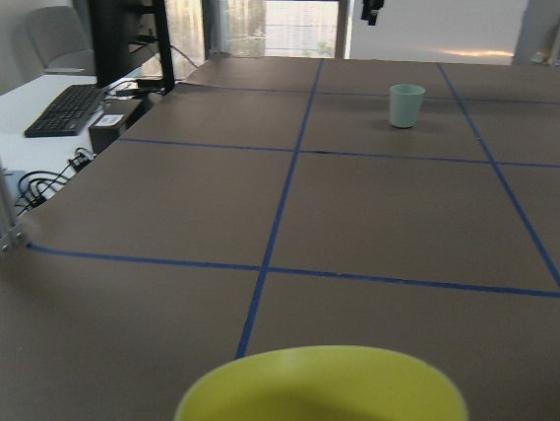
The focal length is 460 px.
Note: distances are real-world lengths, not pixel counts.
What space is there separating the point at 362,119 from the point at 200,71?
1.817 ft

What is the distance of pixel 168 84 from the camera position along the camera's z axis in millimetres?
1201

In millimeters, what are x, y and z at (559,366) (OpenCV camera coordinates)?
(292, 163, 471)

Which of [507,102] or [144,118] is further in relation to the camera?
[507,102]

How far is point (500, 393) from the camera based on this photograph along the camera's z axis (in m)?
0.443

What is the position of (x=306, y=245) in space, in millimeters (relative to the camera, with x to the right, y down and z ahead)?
(37, 50, 641)

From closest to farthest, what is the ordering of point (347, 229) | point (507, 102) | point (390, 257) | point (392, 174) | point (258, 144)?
point (390, 257)
point (347, 229)
point (392, 174)
point (258, 144)
point (507, 102)

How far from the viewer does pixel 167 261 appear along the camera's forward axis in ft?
2.003

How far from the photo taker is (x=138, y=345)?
0.491m

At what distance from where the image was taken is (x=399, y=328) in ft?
1.688

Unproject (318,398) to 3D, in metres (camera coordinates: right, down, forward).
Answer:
(0.014, 0.066, 0.160)

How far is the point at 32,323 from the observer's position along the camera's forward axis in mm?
517

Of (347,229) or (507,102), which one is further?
(507,102)

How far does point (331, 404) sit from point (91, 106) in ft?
4.200

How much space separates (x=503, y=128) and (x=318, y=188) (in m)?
0.507

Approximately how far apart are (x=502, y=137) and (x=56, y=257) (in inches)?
34.49

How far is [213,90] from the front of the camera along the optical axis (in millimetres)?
1207

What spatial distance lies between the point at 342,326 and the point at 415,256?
0.560 feet

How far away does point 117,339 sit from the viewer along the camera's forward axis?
499 mm

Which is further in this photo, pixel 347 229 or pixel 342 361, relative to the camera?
pixel 347 229

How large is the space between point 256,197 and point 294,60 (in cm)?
83.4

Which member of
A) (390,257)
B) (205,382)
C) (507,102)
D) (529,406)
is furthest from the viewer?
(507,102)

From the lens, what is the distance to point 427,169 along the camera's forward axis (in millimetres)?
846
